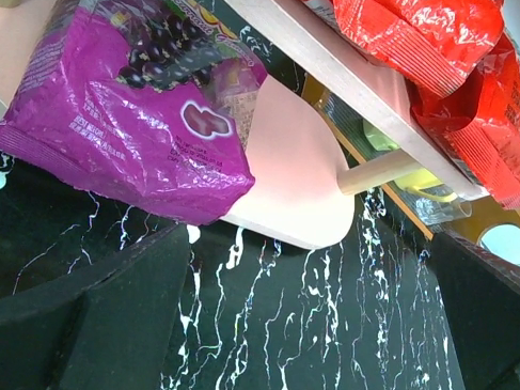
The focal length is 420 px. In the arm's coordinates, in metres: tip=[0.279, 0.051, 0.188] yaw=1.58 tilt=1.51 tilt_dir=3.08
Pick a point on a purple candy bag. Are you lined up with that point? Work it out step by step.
Purple candy bag: pixel (137, 84)
Spot straight below the gripper: (77, 325)
Offset right in the image ≈ -0.046 m (measured in the arm's xy plane; from this camera angle, the point appears right of the landing spot)
Offset up in the image ≈ 0.099 m
Image right, in the arm's axes = (cos(yaw), sin(yaw)) = (cos(1.58), sin(1.58)) = (-0.009, 1.000)
Image up, in the arm's axes = (-sin(yaw), cos(yaw)) = (-1.000, -0.009)
Move = offset right × image right + offset up × image up = -0.046 × (-0.009, 1.000) + 0.099 × (-1.000, -0.009) = (-0.099, -0.047) m
New position = tip + move = (0.279, 0.051) + (-0.099, -0.047) = (0.180, 0.004) m
Distance to move = √((-0.099)² + (-0.047)²) = 0.110 m
Lined up (within 0.02 m)? 0.110 ≥ 0.02, so no
